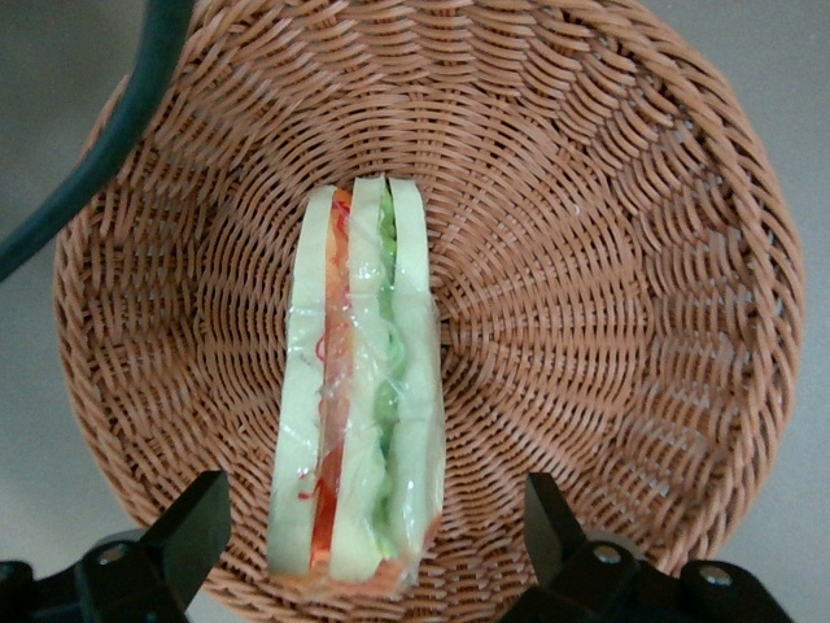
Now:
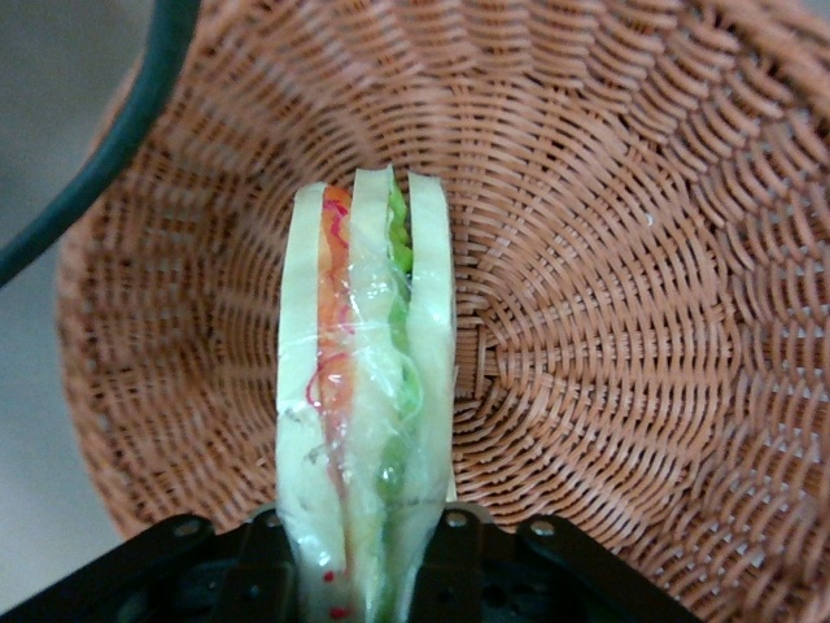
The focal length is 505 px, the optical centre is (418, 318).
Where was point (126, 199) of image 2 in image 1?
[119, 191]
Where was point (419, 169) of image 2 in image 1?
[381, 165]
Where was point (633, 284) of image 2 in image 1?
[564, 264]
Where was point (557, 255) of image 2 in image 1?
[499, 239]
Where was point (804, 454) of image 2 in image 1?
[699, 402]
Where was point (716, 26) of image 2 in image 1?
[618, 53]
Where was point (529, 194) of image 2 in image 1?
[476, 187]
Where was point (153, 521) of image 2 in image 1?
[148, 480]
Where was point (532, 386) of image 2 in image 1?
[480, 352]
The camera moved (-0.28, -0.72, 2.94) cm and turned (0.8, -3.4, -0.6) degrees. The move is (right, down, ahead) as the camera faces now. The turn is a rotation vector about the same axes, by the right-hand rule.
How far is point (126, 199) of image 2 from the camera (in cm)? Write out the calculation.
In image 1: (119, 191)
Lens distortion: small
Without the rotation = (119, 191) rotated by (-0.8, 3.4, 0.6) degrees = (160, 200)
Parallax in x = 160 - 126 = 34 px
Pixels from centre = 160 - 418 = -258 px
Depth = (focal length * move right - pixels from centre * move ahead) / parallax = (505 * (-0.28) - (-258) * 2.94) / 34 = (-141.4 - (-758.52)) / 34 = 617.12 / 34 = 18.2 cm
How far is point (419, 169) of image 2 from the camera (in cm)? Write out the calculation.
In image 1: (381, 165)
Lens distortion: small
Without the rotation = (381, 165) rotated by (-0.8, 3.4, 0.6) degrees = (413, 173)
Parallax in x = 413 - 419 = -6 px, too small to triangulate
Depth by eye ~ 19.6 cm
